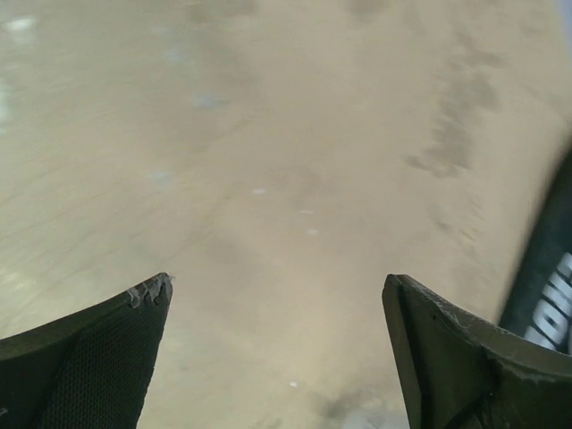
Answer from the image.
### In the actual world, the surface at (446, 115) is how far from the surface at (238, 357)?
Roughly 13.8 inches.

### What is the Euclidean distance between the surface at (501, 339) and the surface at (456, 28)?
Roughly 17.0 inches.

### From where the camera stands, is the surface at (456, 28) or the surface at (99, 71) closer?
The surface at (99, 71).

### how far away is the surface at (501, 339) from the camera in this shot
Roughly 3.6 inches.

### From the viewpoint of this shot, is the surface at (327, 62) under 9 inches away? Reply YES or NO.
NO.

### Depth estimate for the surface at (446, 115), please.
Roughly 17.3 inches.

